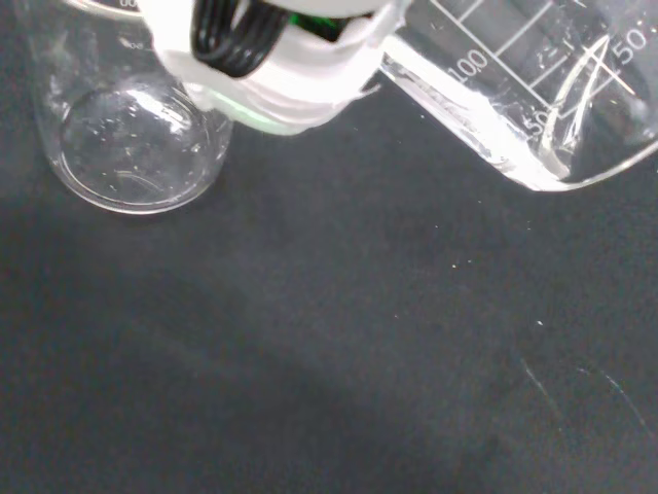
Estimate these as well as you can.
Input: Camera-to-spot at pixel (410, 290) range in cm? Roughly is fine. Answer in a sentence.
Output: The distance from the camera to the spot at pixel (410, 290) is 25 cm.
Input: I need to know which is nearer the camera, the spot at pixel (640, 393) or the cloth at (309, 360). Answer in a sentence.
Output: Comparing how far the spot at pixel (640, 393) and the cloth at (309, 360) are from the camera, the nearer is the cloth at (309, 360).
Input: Please give distance of the spot at pixel (287, 317) from the spot at pixel (594, 392). Give it in cm. Roughly is fine. Answer in a sentence.
Output: The spot at pixel (287, 317) and the spot at pixel (594, 392) sit about 13 cm from each other.
Input: I'd like the distance from the camera to the spot at pixel (283, 179). Give it in cm. Roughly is fine. Answer in a sentence.
Output: The scene depth at the spot at pixel (283, 179) is 25 cm.
